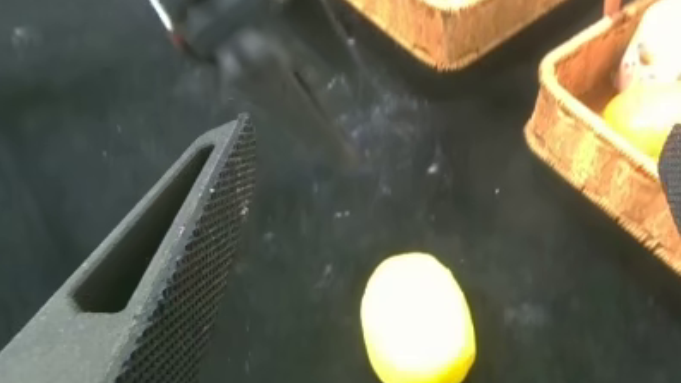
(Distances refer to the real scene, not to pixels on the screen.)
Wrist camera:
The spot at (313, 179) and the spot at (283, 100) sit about 14 centimeters from each other.
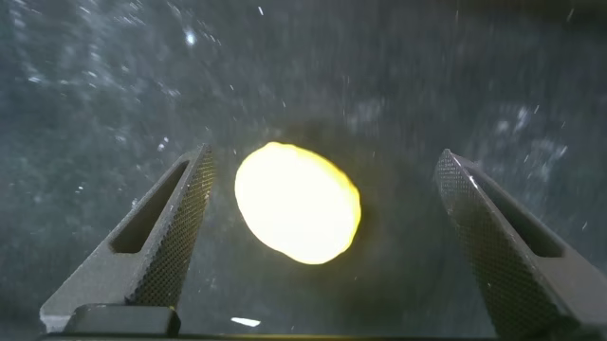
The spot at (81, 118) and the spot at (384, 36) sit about 22 centimeters from each other.
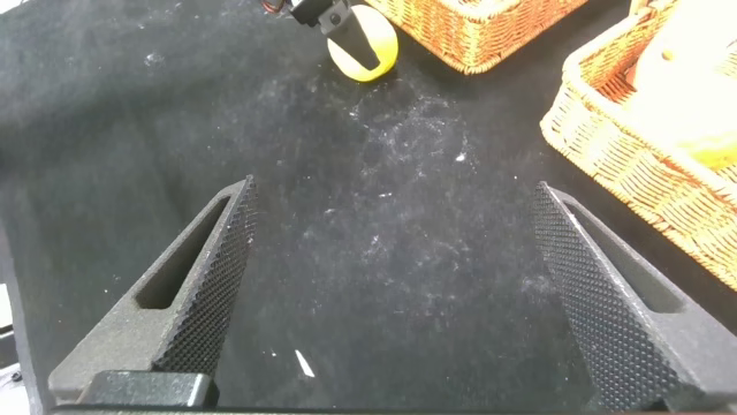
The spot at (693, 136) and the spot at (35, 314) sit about 53 centimeters from each other.
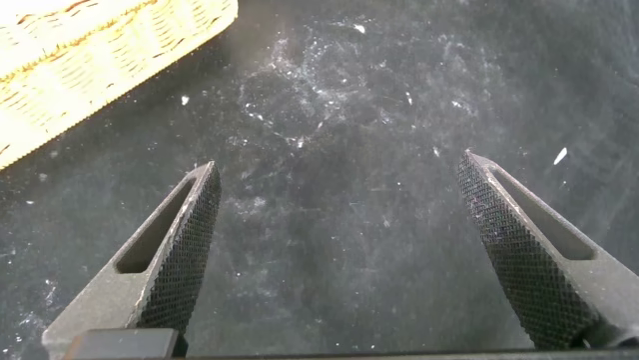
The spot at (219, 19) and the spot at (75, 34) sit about 11 centimeters from each other.
